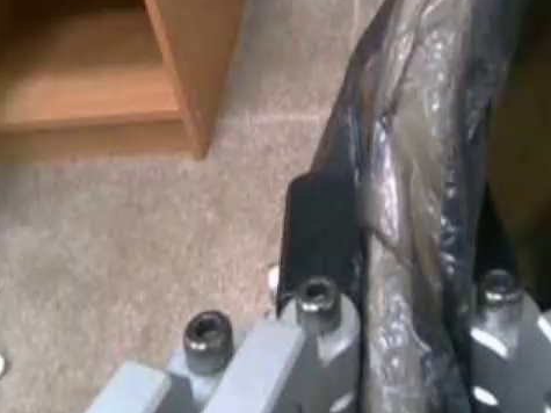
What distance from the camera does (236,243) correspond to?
70.9 cm

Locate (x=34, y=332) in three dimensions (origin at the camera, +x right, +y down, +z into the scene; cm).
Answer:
(-28.2, 11.0, 71.6)

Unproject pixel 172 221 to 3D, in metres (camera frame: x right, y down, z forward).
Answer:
(-0.130, 0.013, 0.755)

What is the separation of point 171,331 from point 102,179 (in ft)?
0.789

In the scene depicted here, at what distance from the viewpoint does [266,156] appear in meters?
0.775

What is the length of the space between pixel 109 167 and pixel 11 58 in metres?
0.236

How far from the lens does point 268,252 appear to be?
69.2 centimetres

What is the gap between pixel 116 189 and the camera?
0.805 metres

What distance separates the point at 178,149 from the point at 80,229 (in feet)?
0.487

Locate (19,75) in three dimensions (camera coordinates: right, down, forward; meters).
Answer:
(-0.383, -0.149, 0.887)

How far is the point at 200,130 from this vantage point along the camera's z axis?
0.783 meters

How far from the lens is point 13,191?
33.41 inches

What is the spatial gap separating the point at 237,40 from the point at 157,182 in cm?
23.8

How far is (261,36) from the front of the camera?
35.98 inches

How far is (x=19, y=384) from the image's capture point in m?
0.685

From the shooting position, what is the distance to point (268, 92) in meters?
0.843
